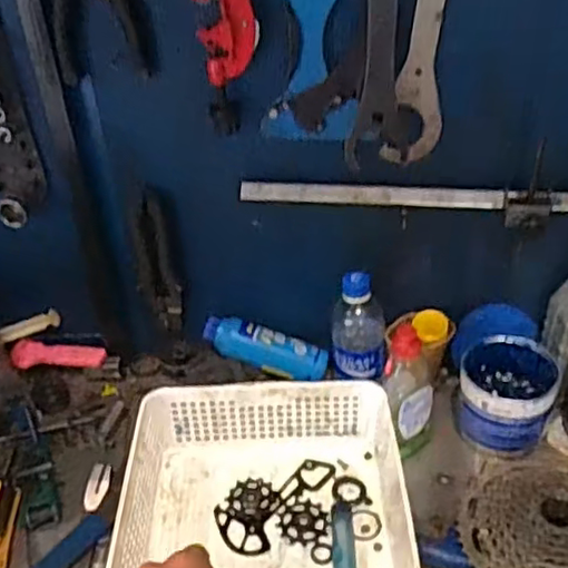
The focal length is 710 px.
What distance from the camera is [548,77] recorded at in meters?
0.691

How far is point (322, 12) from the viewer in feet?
2.141

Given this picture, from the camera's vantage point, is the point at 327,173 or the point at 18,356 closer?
the point at 327,173

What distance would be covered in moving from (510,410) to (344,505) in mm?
198

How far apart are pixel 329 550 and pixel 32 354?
47.0cm

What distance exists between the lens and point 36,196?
2.632 feet

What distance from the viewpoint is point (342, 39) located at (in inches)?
26.06

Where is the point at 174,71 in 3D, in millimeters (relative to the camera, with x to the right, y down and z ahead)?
(-107, -207, 698)

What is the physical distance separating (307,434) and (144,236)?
11.45 inches

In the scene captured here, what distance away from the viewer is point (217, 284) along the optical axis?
0.842 meters

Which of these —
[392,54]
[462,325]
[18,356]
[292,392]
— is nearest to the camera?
[392,54]

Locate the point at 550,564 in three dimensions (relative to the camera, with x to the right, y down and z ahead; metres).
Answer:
(0.233, 0.245, 0.609)

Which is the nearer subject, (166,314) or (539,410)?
(539,410)

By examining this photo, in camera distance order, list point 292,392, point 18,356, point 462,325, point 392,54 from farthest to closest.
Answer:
1. point 18,356
2. point 462,325
3. point 292,392
4. point 392,54

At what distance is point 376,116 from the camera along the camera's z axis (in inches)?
27.15

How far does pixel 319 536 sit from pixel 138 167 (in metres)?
0.421

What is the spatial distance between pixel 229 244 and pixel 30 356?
311 mm

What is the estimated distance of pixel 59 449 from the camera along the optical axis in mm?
815

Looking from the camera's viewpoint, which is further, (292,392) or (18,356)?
(18,356)

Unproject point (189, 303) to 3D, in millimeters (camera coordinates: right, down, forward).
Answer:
(-114, 24, 860)

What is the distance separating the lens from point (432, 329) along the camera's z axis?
2.672 ft

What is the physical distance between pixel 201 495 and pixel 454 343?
0.336 m

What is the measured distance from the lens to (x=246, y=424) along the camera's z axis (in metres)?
0.746
